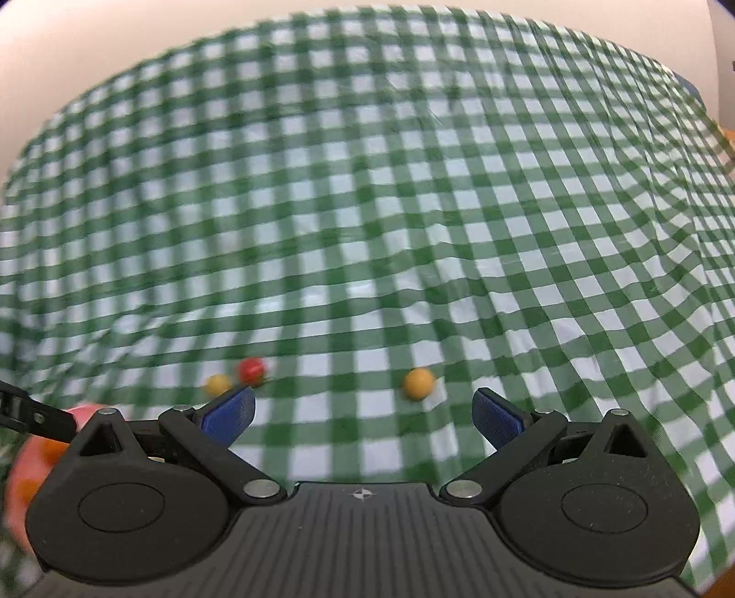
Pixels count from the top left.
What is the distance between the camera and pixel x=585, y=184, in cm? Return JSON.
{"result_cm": 44}
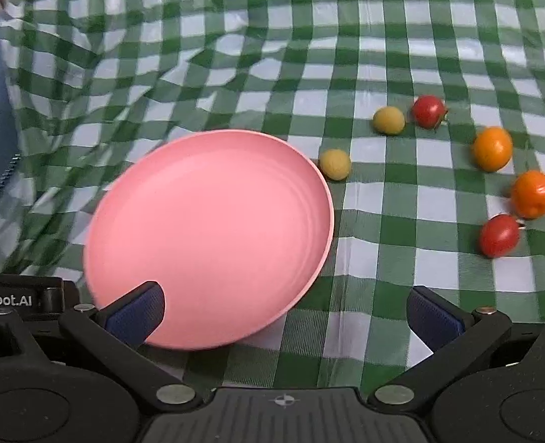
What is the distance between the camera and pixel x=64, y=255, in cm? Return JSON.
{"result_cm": 30}
